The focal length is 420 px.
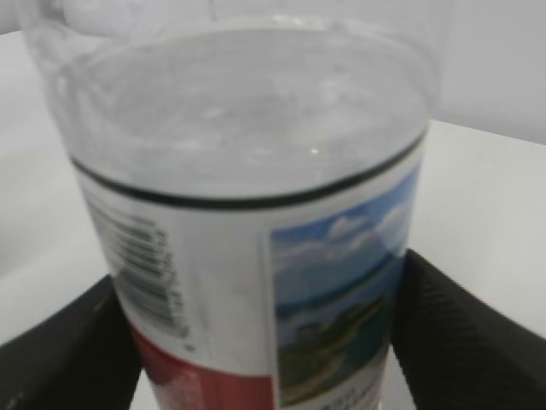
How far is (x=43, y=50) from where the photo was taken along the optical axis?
54.0 cm

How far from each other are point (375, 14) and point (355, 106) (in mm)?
77

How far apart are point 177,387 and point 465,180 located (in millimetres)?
244

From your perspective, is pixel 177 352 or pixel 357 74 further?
pixel 357 74

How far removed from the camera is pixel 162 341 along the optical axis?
0.077 m

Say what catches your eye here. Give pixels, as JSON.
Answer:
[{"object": "water", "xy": [242, 111]}]

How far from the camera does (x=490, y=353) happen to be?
0.231 feet

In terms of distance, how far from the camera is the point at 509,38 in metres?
0.304

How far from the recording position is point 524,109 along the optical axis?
322 mm

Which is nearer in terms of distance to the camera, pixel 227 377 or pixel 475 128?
pixel 227 377

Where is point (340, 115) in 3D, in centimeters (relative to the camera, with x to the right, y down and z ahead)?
(5.6, -6.2, 35.4)

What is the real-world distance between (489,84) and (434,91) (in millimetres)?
42

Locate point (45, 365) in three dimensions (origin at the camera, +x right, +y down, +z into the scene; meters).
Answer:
(-0.037, 0.028, 0.068)

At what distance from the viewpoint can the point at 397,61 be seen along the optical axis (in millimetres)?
363

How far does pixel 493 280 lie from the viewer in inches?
8.01

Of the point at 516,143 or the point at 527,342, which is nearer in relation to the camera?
the point at 527,342

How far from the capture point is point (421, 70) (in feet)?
1.161

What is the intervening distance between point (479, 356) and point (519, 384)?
1.1cm
